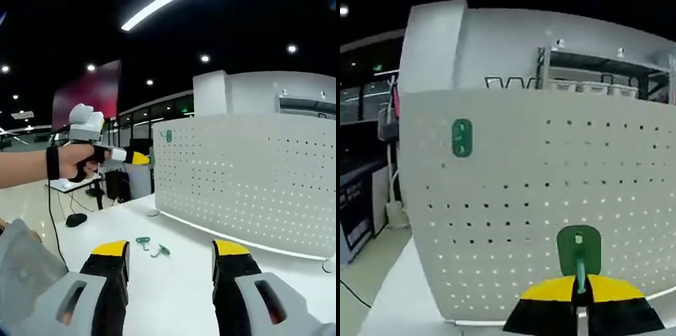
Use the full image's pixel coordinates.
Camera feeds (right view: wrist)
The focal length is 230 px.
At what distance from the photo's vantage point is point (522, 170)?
0.276 meters

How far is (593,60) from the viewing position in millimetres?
2124

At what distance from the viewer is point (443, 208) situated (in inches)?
11.30

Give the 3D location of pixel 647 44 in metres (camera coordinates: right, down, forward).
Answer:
(1.855, -1.833, 2.430)

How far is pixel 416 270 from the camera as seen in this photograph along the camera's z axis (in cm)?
49.3

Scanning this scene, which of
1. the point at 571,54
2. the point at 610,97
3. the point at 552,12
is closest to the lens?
the point at 610,97

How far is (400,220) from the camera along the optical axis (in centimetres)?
235.4

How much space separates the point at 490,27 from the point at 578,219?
9.271ft

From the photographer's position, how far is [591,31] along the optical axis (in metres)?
2.430

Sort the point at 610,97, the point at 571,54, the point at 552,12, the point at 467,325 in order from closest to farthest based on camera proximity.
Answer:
the point at 610,97 < the point at 467,325 < the point at 571,54 < the point at 552,12

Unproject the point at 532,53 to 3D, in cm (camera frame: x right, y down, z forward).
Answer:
(21.5, -139.0, 249.7)

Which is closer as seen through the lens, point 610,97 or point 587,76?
point 610,97

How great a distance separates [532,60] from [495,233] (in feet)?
8.607

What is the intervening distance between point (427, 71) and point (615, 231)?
2542 millimetres

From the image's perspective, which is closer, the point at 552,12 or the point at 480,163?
the point at 480,163

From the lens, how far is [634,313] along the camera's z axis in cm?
5.6

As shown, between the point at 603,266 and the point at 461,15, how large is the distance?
2746 mm

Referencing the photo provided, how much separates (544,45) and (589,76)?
27.52 inches

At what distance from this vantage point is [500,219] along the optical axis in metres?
0.289

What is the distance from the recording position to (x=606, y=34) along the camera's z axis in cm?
243.3

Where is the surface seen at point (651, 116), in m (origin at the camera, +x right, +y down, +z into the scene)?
(0.193, -0.074, 0.258)

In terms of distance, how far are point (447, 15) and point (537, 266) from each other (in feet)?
9.063

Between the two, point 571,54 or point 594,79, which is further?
point 594,79
